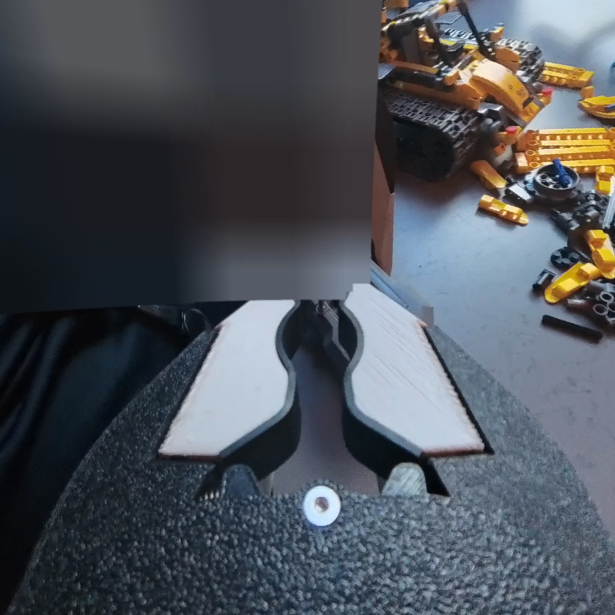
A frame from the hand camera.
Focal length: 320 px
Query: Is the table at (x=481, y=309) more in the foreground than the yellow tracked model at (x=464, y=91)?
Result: Yes.
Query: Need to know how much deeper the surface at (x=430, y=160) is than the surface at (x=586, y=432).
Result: Roughly 9.8 cm.
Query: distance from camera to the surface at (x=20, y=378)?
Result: Roughly 17.6 cm.
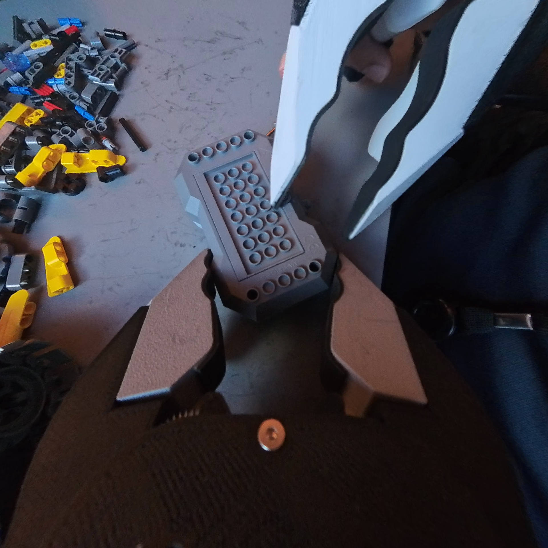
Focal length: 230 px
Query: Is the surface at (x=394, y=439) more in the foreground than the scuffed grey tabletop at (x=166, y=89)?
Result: Yes.
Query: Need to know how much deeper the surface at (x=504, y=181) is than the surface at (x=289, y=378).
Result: Roughly 2.3 cm.
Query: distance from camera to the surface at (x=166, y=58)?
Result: Roughly 18.9 cm.
